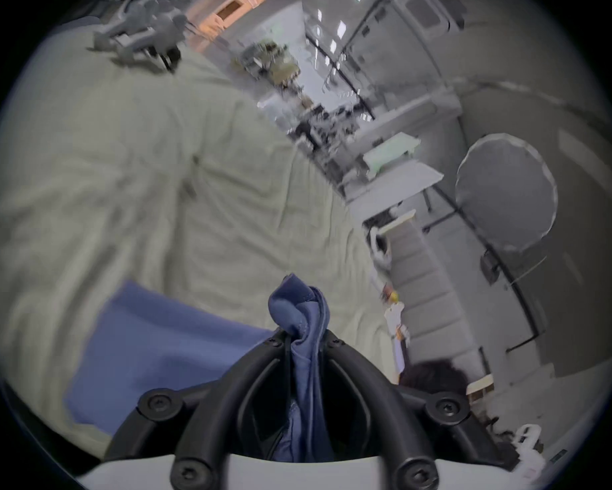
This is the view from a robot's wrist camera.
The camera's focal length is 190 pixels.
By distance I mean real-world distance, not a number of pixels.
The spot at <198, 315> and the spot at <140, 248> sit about 9.1 cm from each other.
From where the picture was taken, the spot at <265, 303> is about 25.3 cm away.
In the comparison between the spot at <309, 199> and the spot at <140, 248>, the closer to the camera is the spot at <140, 248>.
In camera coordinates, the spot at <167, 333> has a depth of 13.0 cm.
